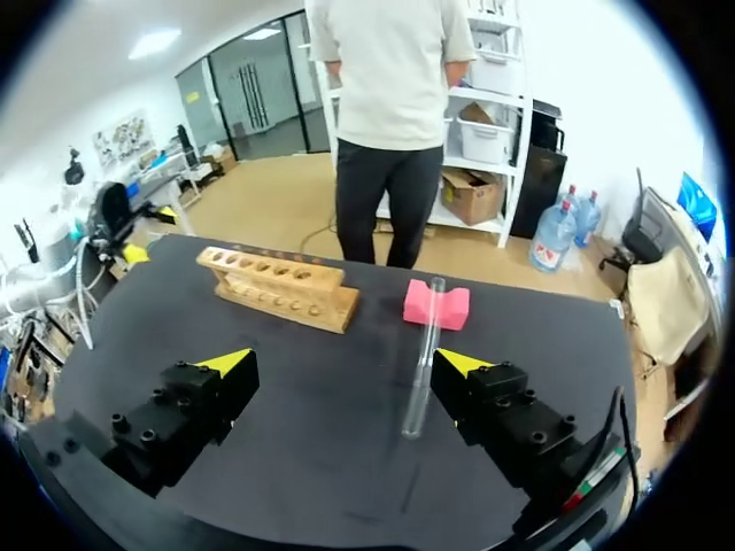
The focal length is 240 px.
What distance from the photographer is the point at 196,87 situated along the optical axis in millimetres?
2826

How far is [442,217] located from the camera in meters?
1.465

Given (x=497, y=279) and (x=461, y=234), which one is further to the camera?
(x=461, y=234)

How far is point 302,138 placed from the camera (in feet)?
10.628

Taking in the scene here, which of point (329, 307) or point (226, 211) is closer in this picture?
point (329, 307)

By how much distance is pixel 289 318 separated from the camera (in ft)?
1.074

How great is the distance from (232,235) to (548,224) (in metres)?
2.386

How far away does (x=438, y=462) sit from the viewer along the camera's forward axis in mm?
176

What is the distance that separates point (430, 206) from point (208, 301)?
75.3cm

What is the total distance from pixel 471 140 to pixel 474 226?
22.42 inches

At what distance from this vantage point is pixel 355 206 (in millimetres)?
828

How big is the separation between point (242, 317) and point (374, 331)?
0.658 feet

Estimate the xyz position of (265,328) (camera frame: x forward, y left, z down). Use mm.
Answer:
(323, 123, 88)

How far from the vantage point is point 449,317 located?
0.913 feet

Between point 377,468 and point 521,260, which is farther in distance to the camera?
point 521,260

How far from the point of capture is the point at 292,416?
0.232 metres

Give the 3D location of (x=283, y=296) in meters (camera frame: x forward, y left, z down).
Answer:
(0.339, 0.100, 0.042)

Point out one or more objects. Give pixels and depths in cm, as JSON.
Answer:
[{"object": "pink block", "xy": [456, 310], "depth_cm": 27.1}, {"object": "tube", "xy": [426, 358], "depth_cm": 26.2}]
